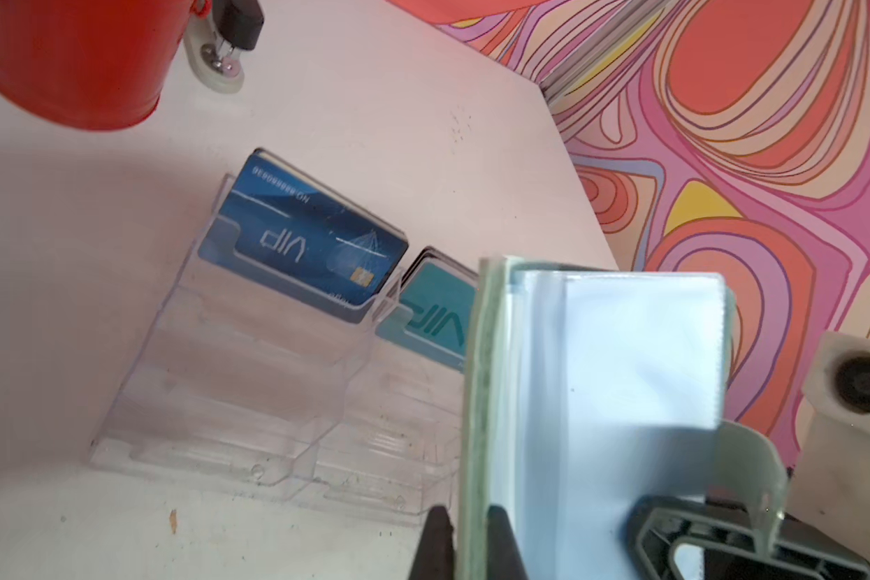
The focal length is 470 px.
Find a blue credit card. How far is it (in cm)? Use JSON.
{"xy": [286, 235], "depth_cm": 23.0}
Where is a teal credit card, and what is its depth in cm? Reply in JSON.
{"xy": [426, 325], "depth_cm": 27.9}
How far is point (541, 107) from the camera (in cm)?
82.1
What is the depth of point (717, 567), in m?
0.165
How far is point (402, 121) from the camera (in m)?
0.509
